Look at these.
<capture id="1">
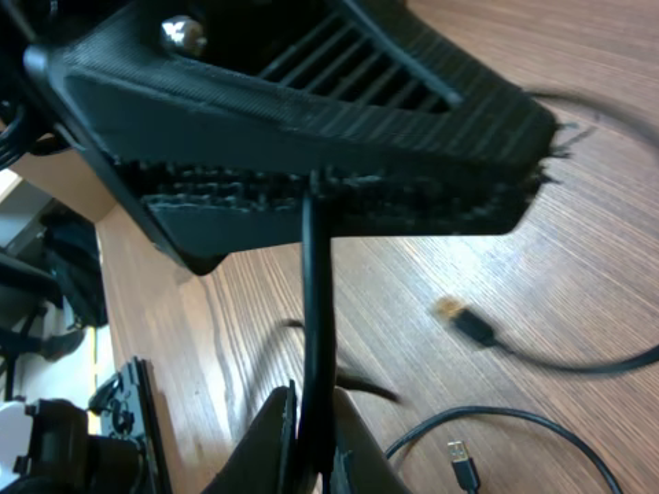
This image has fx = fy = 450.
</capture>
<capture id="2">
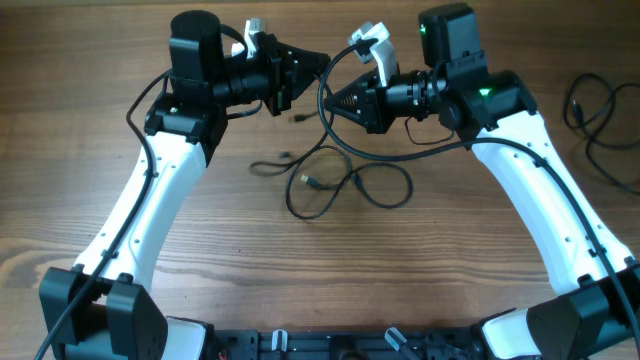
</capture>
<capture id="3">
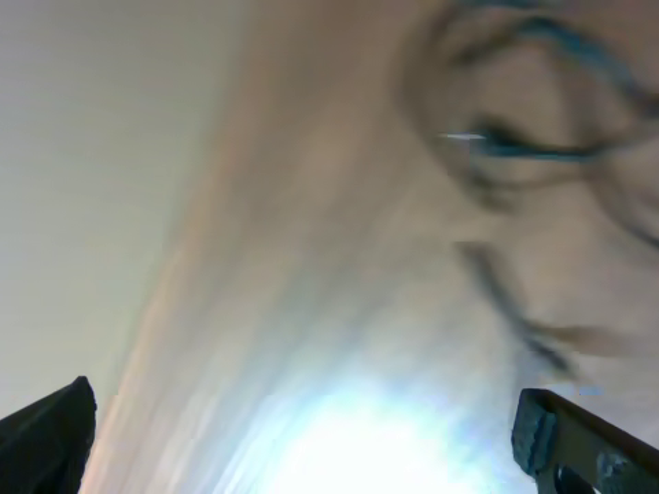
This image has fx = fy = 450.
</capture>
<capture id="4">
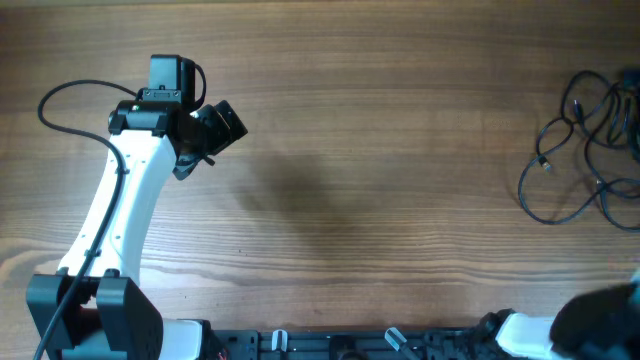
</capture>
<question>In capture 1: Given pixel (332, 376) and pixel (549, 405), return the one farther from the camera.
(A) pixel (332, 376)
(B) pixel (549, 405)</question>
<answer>(B) pixel (549, 405)</answer>
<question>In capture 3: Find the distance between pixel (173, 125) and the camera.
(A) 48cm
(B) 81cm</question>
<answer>(A) 48cm</answer>
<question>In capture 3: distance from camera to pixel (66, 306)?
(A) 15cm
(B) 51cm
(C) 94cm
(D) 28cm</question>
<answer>(B) 51cm</answer>
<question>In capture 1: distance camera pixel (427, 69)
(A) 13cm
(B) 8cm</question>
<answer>(B) 8cm</answer>
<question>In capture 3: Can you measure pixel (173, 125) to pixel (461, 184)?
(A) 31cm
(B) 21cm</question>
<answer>(A) 31cm</answer>
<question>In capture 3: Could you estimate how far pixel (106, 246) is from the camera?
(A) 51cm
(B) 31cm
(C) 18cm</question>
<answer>(A) 51cm</answer>
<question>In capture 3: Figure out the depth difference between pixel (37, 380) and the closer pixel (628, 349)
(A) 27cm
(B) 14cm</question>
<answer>(A) 27cm</answer>
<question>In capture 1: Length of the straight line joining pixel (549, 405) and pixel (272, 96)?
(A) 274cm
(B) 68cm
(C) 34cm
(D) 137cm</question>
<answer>(C) 34cm</answer>
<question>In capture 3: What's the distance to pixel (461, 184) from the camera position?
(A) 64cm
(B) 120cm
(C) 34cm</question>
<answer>(C) 34cm</answer>
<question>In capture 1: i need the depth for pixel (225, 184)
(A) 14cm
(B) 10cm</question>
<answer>(B) 10cm</answer>
